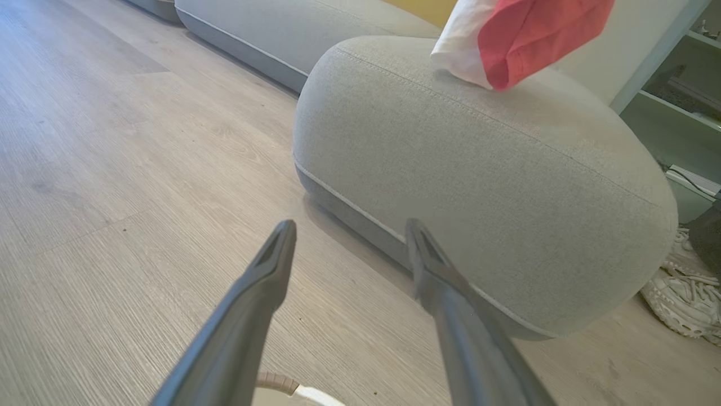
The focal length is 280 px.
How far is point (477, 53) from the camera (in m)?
0.362
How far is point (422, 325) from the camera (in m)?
0.486
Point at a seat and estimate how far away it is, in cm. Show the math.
Position in the image: (479, 186)
Opposite edges: (316, 63), (650, 276)
Size in pixels = sqrt((650 - 316)^2 + (276 - 63)^2) = 396 px
True size: about 56.8 cm
Depth = focal length * true size / size in pixels = 280 * 56.8 / 396 = 40.2 cm
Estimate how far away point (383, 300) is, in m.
0.503
